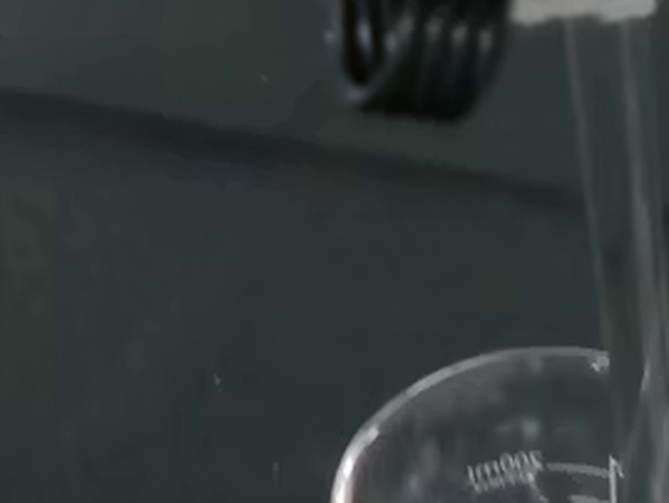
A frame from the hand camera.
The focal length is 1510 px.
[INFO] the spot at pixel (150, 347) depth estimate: 0.417 m
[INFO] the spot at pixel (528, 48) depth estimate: 0.508 m
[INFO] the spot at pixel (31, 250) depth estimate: 0.458 m
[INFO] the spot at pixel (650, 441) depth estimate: 0.253 m
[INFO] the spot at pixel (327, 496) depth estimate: 0.367 m
